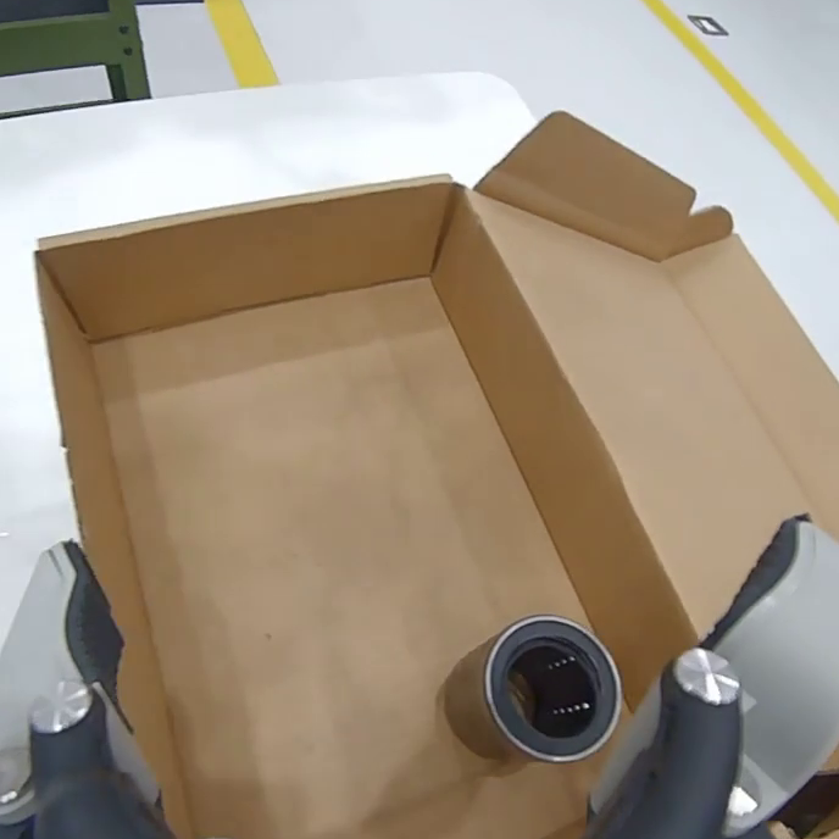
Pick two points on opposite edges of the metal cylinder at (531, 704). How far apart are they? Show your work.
Actual span ~ 4.9 cm
Edges: (531, 617), (531, 759)
Span in pixels = 759 - 617 = 142 px
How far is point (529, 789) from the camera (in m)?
0.26
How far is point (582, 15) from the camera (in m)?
1.71
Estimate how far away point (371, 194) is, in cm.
29.4
